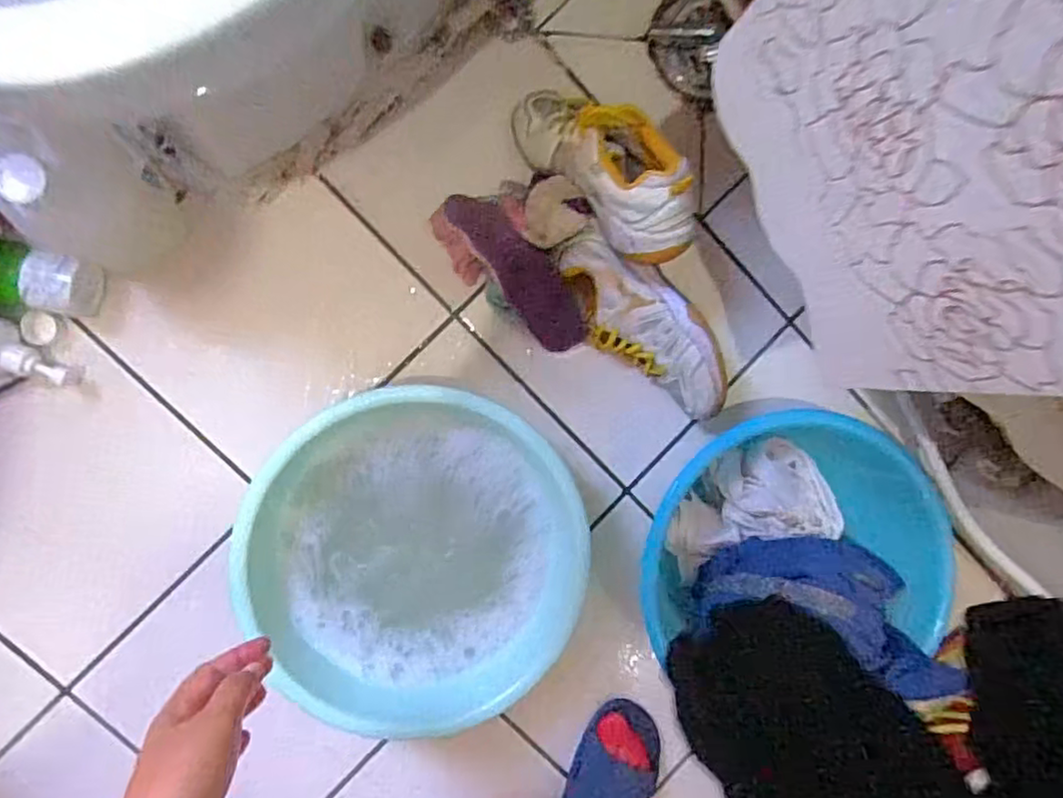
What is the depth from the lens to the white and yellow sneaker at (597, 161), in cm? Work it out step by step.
Edge pixels: (529, 93), (689, 246)
Real span across the line of sight ~ 23.5 cm
Span in the image = sqrt((689 - 529)**2 + (246 - 93)**2) = 221 px
Focal length ~ 650 px
Distance from the camera = focal length * real span / span in the image = 650 * 23.5 / 221 = 69.1 cm
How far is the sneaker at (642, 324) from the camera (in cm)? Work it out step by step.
Edge pixels: (556, 255), (726, 382)
Real span across the line of sight ~ 24.7 cm
Span in the image = sqrt((726 - 556)**2 + (382 - 255)**2) = 212 px
Distance from the camera = focal length * real span / span in the image = 650 * 24.7 / 212 = 75.7 cm
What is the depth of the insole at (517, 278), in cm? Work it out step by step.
Edge pixels: (461, 196), (572, 347)
Real span across the line of sight ~ 21.8 cm
Span in the image = sqrt((572 - 461)**2 + (347 - 196)**2) = 187 px
Distance from the camera = focal length * real span / span in the image = 650 * 21.8 / 187 = 75.8 cm
